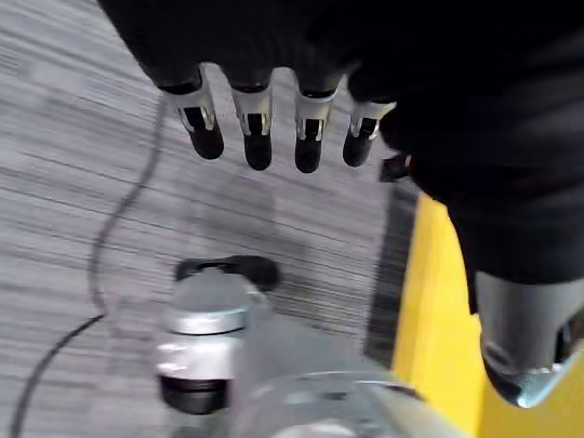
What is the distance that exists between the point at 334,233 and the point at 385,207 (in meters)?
0.123

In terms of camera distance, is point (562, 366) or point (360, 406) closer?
point (562, 366)

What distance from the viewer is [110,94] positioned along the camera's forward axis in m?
0.545

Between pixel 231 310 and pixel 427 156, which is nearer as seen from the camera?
pixel 427 156

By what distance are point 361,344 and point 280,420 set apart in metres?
0.500

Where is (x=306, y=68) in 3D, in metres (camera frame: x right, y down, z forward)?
(0.003, -0.030, 0.070)

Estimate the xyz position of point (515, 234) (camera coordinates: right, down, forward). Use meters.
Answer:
(0.047, 0.003, 0.070)

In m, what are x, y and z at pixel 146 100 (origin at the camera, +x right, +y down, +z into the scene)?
(-0.230, -0.188, 0.558)

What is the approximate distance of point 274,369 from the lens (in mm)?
234

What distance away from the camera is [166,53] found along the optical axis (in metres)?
0.075

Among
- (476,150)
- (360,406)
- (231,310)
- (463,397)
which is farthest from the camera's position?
(463,397)

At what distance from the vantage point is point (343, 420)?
0.177m

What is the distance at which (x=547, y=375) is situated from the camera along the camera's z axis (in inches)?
5.16

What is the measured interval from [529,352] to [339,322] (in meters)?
0.535

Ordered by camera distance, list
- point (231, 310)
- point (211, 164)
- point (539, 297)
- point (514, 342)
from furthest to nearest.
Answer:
point (211, 164) → point (231, 310) → point (514, 342) → point (539, 297)

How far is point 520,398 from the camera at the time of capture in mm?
140

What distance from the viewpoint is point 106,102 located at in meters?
0.543

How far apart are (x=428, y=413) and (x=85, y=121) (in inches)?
22.95

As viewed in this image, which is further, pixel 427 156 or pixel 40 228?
pixel 40 228

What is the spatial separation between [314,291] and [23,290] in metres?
0.451

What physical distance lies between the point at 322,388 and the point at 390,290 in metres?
0.502

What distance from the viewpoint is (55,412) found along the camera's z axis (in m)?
0.497

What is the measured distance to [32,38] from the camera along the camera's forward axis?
1.707 feet
